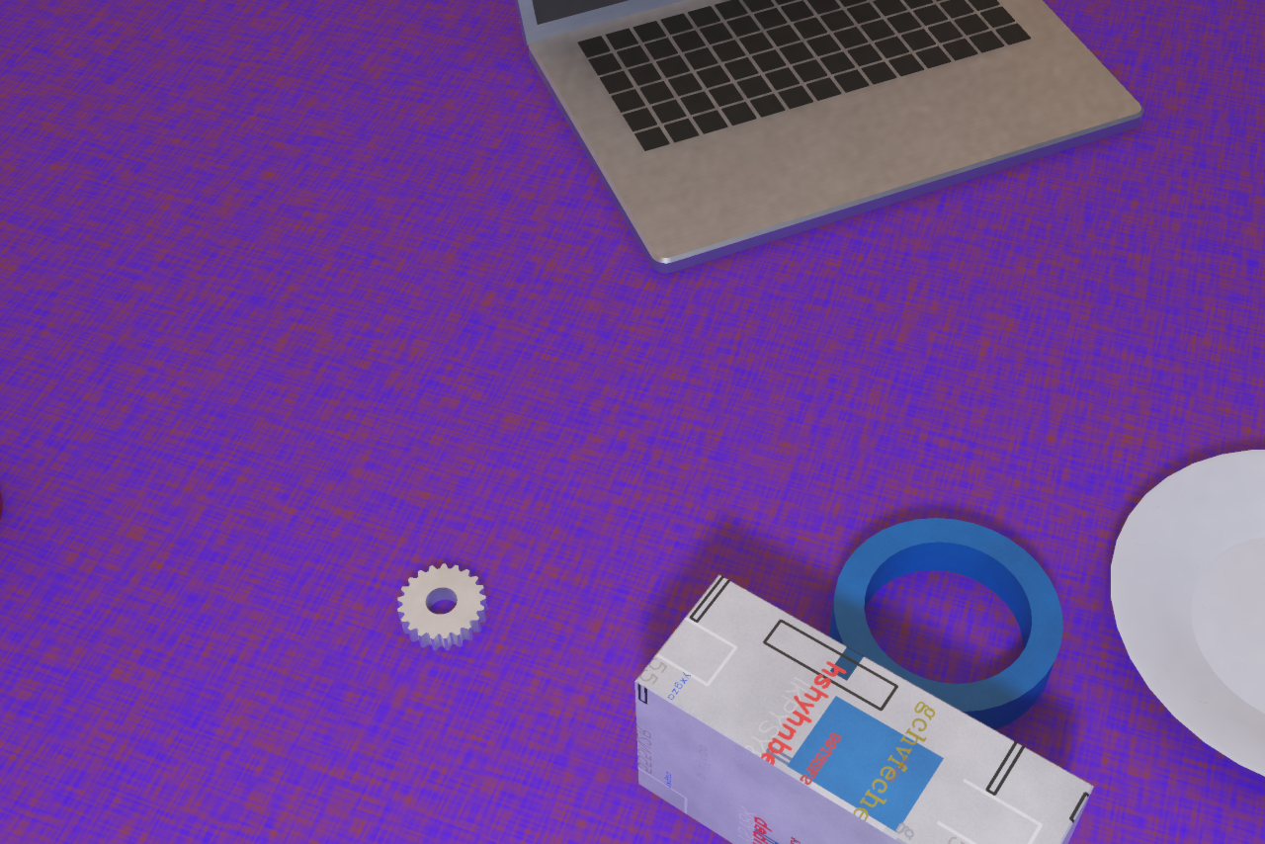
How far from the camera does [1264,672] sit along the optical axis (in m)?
0.734

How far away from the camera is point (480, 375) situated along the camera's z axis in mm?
861

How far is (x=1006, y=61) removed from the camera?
99.7 cm

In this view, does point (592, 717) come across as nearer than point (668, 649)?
No

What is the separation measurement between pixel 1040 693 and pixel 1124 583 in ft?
0.222

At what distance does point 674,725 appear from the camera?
645 mm

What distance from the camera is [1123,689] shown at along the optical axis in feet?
2.410

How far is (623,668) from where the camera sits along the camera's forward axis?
747mm

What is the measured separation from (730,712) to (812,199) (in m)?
0.387

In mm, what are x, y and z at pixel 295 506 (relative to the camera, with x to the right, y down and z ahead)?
(-170, 43, 809)

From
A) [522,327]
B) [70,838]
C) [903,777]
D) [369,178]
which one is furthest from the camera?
[369,178]

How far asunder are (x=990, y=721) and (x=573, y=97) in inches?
18.54

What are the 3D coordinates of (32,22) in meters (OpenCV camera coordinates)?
(-0.397, -0.264, 1.061)

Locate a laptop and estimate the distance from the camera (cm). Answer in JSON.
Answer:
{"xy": [807, 106], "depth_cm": 97.5}

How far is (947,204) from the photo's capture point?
93.6 centimetres

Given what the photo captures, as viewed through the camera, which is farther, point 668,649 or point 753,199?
point 753,199

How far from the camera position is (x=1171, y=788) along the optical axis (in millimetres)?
704

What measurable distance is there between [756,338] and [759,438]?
0.227ft
